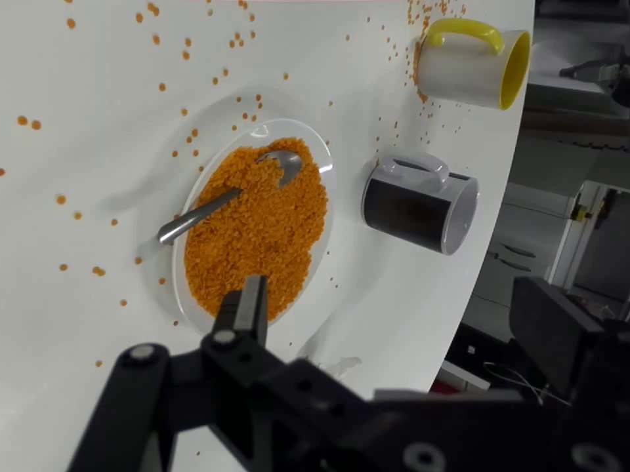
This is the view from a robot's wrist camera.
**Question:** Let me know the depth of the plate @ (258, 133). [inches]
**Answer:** 12.9 inches

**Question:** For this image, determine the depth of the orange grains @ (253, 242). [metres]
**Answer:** 0.361 metres

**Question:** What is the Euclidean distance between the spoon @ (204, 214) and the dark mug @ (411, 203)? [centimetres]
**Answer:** 24.7 centimetres

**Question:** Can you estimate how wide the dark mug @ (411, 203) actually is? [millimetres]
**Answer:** 127 millimetres

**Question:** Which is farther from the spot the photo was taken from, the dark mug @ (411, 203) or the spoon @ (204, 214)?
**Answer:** the dark mug

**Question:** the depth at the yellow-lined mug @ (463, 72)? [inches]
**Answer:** 18.8 inches

